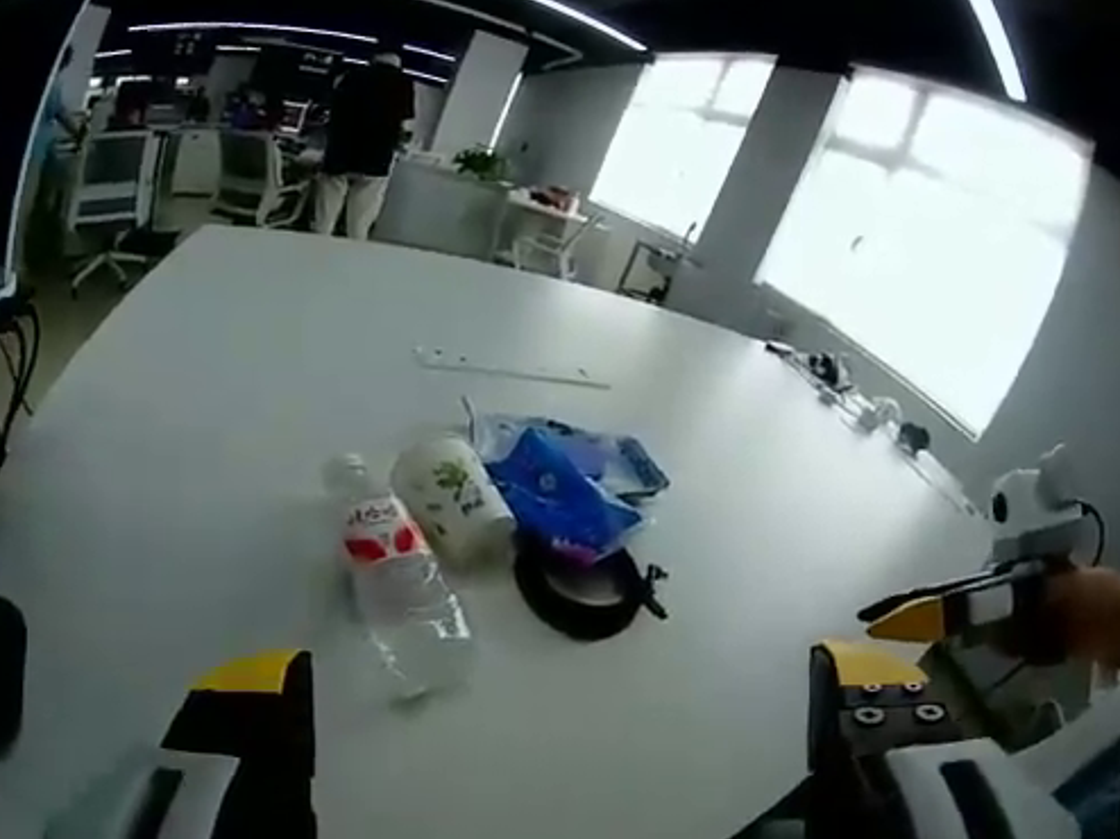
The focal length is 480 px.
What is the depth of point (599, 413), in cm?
64.0
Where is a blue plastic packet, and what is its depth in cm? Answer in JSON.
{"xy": [570, 486], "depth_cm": 40.2}
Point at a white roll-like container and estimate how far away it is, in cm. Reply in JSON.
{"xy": [450, 495], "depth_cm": 32.5}
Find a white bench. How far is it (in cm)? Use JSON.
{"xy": [230, 404], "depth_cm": 37.8}
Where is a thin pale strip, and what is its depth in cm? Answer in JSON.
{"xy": [513, 370], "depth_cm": 65.7}
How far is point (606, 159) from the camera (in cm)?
407.5
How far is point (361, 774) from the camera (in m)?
0.19
